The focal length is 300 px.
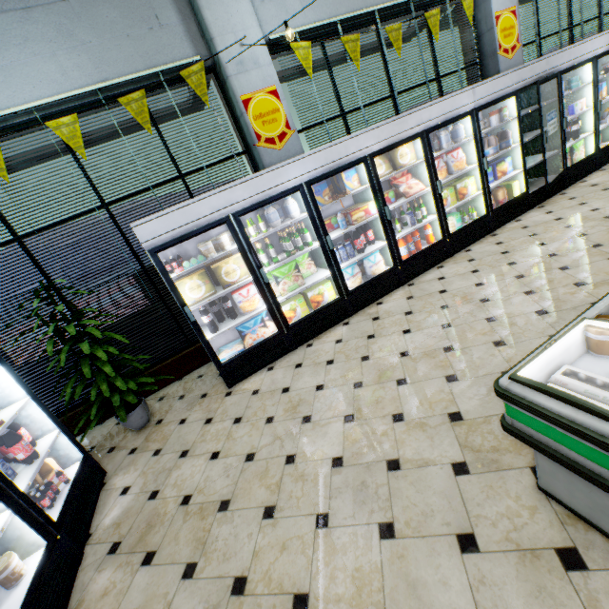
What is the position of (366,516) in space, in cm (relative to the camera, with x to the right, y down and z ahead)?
(40, 138, 198)

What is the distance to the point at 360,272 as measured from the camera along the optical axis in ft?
15.4

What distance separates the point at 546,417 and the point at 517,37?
7.74 meters

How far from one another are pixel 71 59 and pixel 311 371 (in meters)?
4.72

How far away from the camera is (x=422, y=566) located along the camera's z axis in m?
1.64

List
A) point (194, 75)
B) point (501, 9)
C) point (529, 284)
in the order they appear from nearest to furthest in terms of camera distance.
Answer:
point (529, 284) → point (194, 75) → point (501, 9)

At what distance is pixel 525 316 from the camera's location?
310 cm

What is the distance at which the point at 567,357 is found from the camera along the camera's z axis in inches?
65.3

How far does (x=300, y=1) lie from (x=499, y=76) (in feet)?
10.5

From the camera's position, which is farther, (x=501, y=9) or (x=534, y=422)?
(x=501, y=9)

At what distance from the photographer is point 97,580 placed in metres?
2.30

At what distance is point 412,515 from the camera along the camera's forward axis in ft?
6.17

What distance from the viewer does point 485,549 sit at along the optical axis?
161 cm

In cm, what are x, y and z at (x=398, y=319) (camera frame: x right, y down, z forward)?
(123, 19, 399)

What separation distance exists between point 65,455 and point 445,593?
369cm

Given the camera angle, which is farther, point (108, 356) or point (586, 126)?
point (586, 126)

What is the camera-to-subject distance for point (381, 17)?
4.84m

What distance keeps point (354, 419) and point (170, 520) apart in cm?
176

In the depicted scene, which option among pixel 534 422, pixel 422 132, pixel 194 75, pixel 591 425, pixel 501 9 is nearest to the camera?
pixel 591 425

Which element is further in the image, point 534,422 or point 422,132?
point 422,132

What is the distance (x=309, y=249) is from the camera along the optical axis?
412 cm

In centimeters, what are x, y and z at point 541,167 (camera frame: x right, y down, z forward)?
(471, -271, 604)

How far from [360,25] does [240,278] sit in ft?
15.3
